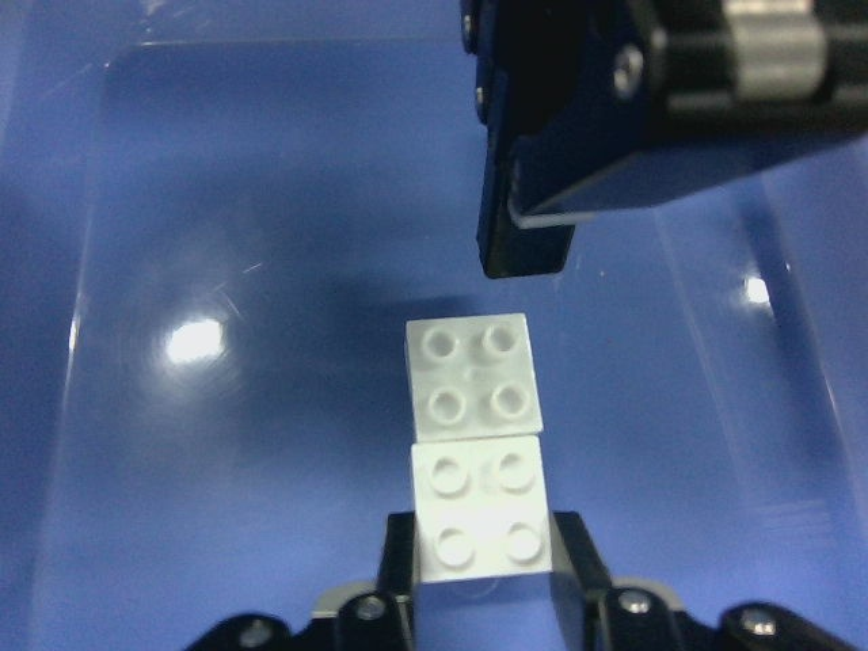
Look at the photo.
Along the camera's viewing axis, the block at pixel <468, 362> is 6in out.
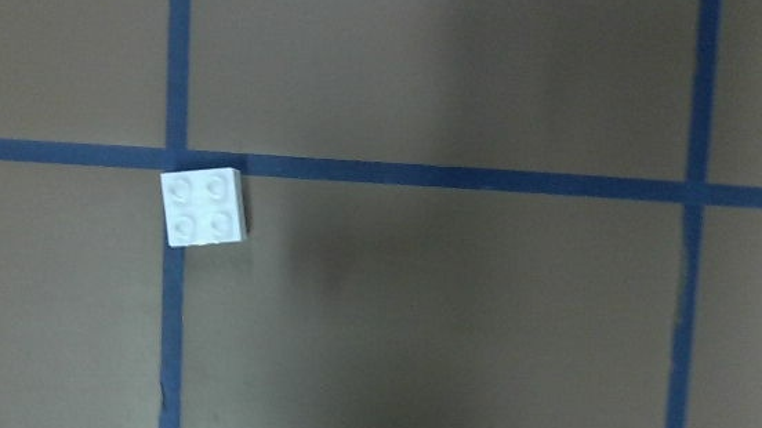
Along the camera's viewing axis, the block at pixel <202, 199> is 11in out.
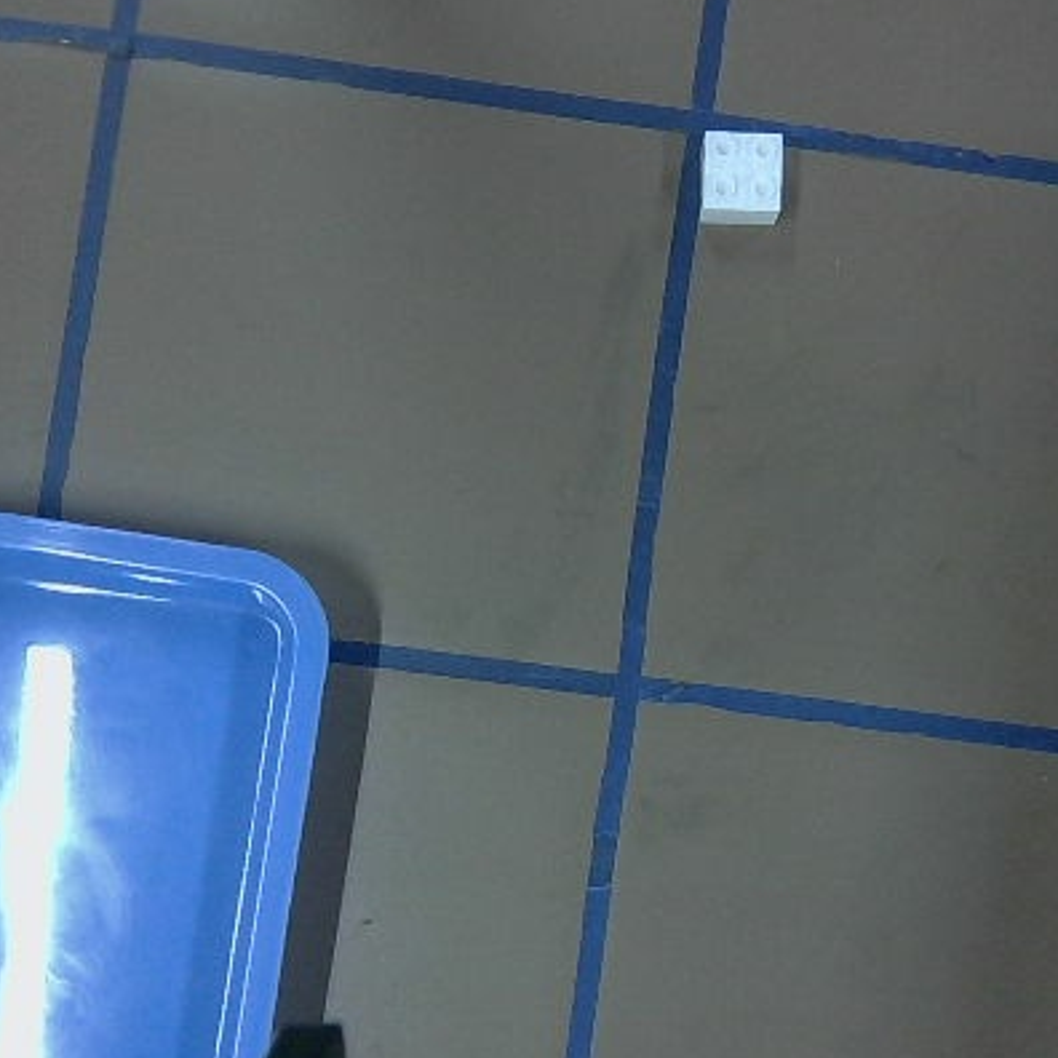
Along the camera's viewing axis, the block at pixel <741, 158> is 20in out.
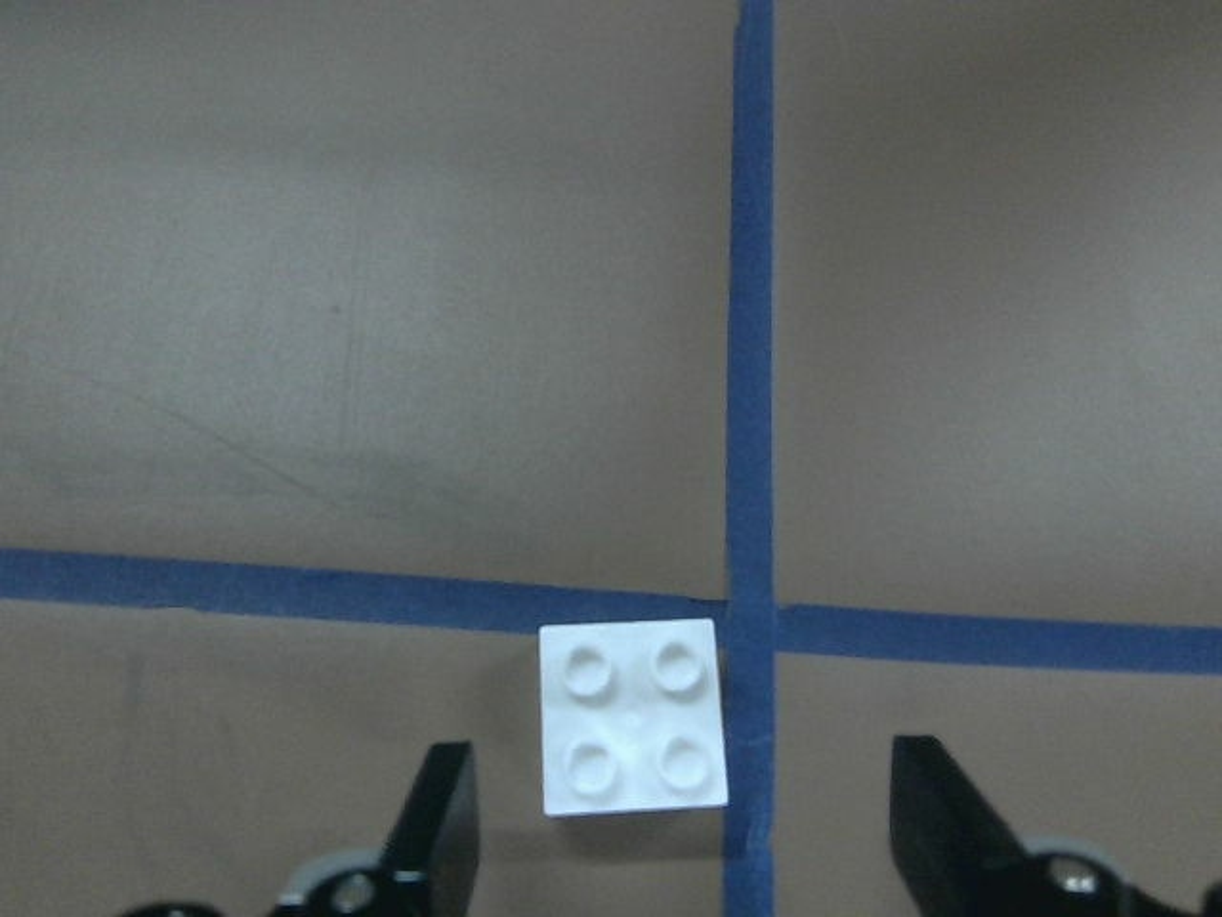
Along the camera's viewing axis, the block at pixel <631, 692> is 6in out.
